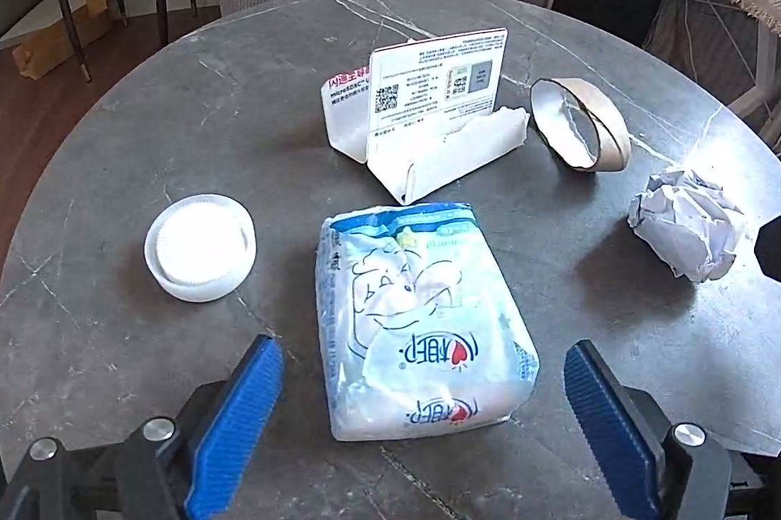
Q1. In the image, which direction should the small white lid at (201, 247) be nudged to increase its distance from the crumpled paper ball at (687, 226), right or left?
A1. left

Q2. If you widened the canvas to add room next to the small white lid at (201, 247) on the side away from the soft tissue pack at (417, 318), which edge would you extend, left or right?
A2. left

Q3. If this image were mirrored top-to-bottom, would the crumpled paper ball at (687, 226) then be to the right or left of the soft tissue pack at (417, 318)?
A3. right

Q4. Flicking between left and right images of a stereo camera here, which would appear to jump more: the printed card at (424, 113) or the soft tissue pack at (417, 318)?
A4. the soft tissue pack

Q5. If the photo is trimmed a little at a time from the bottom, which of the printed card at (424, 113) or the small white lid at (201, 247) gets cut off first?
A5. the small white lid

